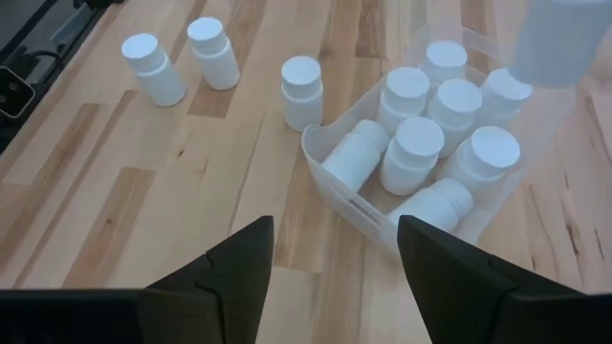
> Can I get the width of the white cap seen at (300,71)?
3.4 centimeters.
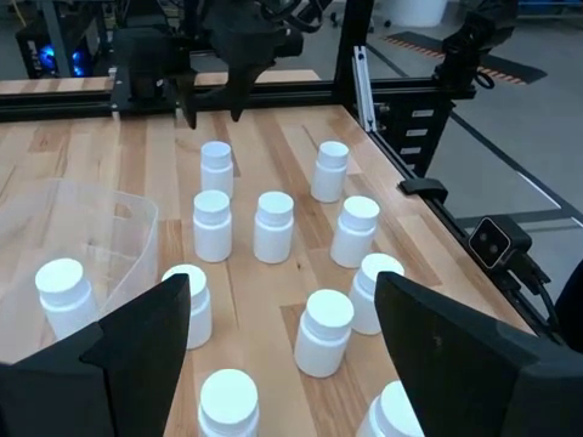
> Can I get the width of the cap seen at (275,202)?
3.5 centimeters.
